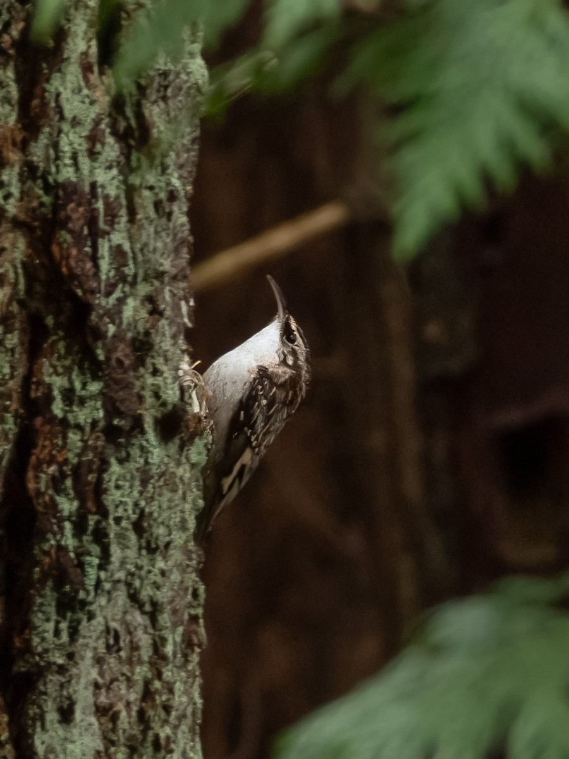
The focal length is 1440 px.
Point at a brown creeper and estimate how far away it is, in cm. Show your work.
Location: (251, 405)
Endpoints: (198, 539), (278, 287)
Apparent span = √((278 − 198)² + (539 − 287)²) = 264 px
Real span ≈ 10.6 cm
Distance from the camera = focal length × real span / apparent span = 1440 × 10.6 / 264 = 57.8 cm
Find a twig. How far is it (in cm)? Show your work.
Location: (269, 244)
Endpoints: (192, 282), (348, 206)
Apparent span = √((348 − 192)² + (282 − 206)²) = 174 px
Real span ≈ 8.8 cm
Distance from the camera = focal length × real span / apparent span = 1440 × 8.8 / 174 = 72.8 cm
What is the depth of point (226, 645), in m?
0.895
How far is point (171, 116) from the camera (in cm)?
45.8
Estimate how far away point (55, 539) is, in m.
0.444
